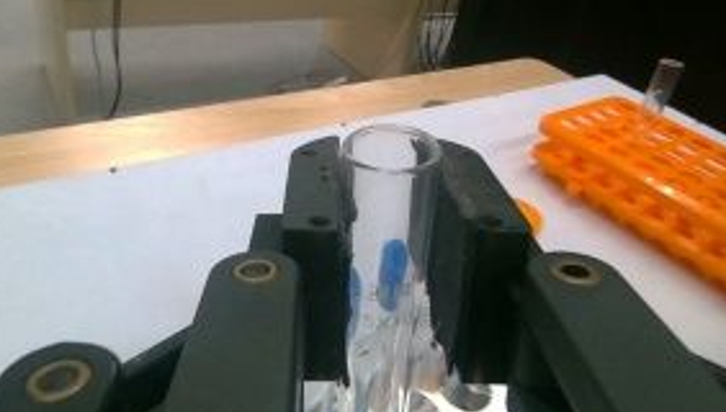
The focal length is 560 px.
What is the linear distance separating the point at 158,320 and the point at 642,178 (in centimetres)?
33.6

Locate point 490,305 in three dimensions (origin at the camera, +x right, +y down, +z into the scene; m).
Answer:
(0.018, 0.014, 0.084)

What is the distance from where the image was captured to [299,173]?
96 millimetres

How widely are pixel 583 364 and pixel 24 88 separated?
206.5 centimetres

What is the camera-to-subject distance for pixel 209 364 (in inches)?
2.23

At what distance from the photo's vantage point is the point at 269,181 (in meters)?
0.405

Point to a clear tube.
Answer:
(662,81)

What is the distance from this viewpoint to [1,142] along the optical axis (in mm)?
416

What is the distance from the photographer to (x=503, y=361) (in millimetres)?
87

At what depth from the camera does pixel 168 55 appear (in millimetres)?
2084

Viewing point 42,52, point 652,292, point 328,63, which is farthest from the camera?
point 328,63

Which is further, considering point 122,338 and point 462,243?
point 122,338

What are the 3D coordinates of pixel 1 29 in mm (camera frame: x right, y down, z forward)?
(-1443, -702, 2091)

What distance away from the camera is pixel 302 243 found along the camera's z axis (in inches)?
3.18

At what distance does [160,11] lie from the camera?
4.885 feet

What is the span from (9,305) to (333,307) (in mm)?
262

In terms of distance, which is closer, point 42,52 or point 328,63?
point 42,52

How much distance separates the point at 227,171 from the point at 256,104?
0.499ft
